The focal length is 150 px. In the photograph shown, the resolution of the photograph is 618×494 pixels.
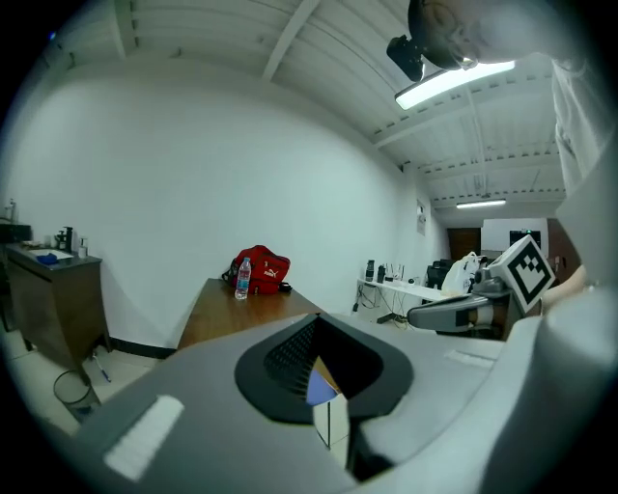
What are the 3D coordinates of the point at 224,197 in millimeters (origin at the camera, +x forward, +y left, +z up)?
(936, 637, 348)

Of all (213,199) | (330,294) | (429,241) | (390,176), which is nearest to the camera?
(213,199)

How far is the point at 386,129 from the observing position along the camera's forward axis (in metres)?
1.616

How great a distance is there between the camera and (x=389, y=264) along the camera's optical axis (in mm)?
2052

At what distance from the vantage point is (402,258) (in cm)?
217.5

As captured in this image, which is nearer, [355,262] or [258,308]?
[258,308]

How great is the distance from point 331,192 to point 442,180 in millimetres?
2724

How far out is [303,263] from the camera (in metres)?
1.290

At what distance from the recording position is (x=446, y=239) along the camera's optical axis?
4.316 m

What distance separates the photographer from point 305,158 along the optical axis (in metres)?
1.261

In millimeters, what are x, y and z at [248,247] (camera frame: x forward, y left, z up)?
(1045, 479, -18)

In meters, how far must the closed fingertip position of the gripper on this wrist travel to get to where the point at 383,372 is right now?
0.069

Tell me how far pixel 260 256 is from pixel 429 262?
11.135 ft

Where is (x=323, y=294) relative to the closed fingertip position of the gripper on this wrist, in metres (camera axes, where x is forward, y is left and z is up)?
(1.304, -0.098, -0.445)

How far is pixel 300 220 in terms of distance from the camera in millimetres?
1262

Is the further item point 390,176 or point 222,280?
point 390,176

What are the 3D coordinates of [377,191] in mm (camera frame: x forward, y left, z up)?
(1848, -890, 741)

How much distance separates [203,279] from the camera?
0.878 m

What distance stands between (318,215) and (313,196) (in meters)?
0.186

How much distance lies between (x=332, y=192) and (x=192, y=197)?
1.223m

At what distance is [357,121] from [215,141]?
179.4 centimetres

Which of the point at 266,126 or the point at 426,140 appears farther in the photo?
the point at 426,140

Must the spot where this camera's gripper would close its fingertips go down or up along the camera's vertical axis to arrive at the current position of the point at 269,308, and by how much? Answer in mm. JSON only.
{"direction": "down", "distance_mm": 252}

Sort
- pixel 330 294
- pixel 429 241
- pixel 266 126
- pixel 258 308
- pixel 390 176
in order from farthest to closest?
pixel 429 241 > pixel 390 176 > pixel 330 294 > pixel 266 126 > pixel 258 308

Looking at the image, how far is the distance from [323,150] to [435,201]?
3.997m

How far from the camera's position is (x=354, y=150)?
1.612 metres

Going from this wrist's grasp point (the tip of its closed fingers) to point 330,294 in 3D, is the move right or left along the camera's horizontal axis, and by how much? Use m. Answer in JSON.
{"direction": "right", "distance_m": 0.183}
